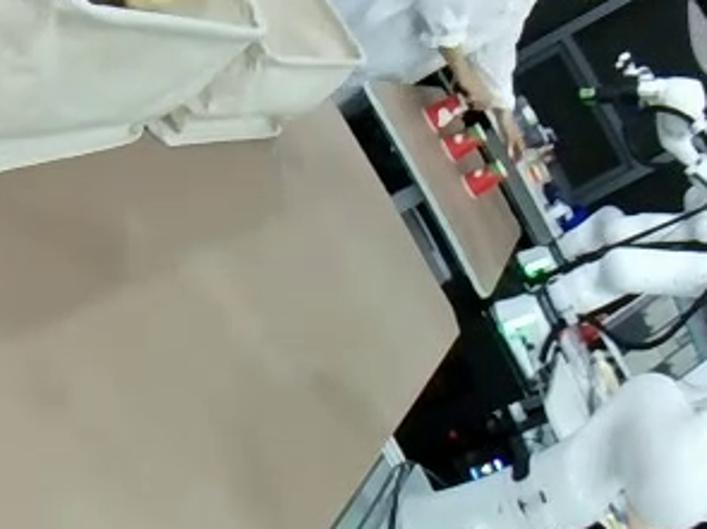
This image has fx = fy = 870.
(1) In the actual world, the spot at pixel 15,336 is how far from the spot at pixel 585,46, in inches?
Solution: Roughly 178.5 inches in a straight line.
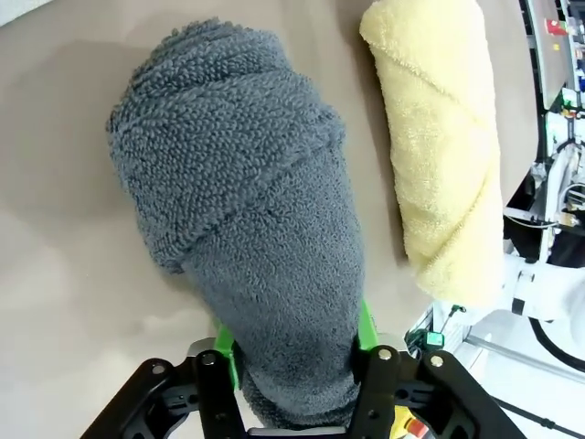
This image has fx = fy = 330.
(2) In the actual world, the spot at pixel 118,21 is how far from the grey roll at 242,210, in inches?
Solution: Roughly 4.2 inches in a straight line.
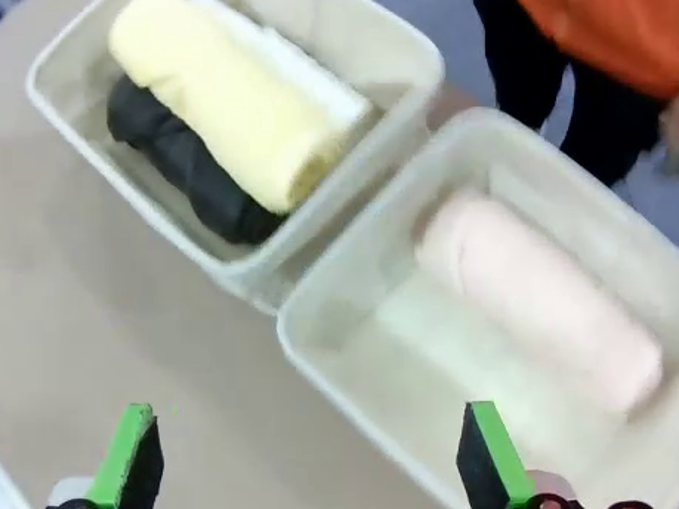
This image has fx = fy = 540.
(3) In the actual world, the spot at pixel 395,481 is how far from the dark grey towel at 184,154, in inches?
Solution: Roughly 12.6 inches in a straight line.
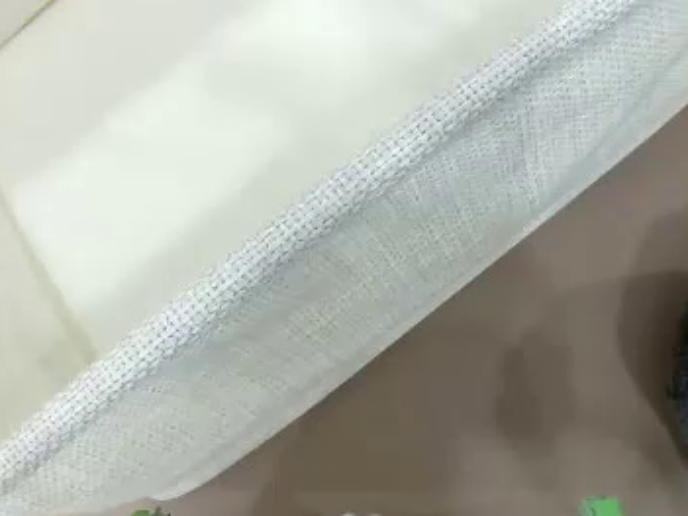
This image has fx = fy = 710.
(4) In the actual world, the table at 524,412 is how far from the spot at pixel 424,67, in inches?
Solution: Roughly 5.1 inches in a straight line.
